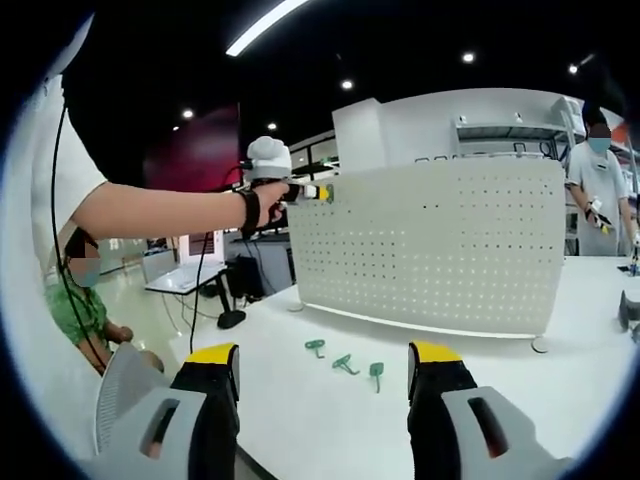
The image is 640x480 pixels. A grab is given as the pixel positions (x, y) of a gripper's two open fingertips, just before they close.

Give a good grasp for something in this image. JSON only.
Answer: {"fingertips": [[360, 375], [391, 375]]}

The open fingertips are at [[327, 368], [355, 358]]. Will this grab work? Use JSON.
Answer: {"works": true}

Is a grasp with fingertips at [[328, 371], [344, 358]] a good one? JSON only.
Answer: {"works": false, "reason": "slips"}

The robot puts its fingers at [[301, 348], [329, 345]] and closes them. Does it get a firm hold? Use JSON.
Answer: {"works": true}

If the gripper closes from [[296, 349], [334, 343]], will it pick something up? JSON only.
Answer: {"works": true}

